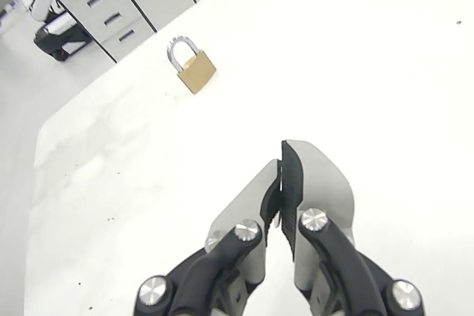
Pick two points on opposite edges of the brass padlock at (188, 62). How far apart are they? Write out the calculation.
Actual size: about 3.9 cm
Opposite edges: (177, 71), (203, 51)
Size in the image = sqrt((203 - 177)^2 + (71 - 51)^2) = 33 px
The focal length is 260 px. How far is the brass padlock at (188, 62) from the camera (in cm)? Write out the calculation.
Distance from the camera = focal length * actual size / size in the image = 260 * 3.9 / 33 = 30.7 cm
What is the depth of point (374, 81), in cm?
22.0
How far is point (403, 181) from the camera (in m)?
0.168
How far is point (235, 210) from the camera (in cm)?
9.8
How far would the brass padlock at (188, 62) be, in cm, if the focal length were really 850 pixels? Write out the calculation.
Distance from the camera = focal length * actual size / size in the image = 850 * 3.9 / 33 = 100.5 cm
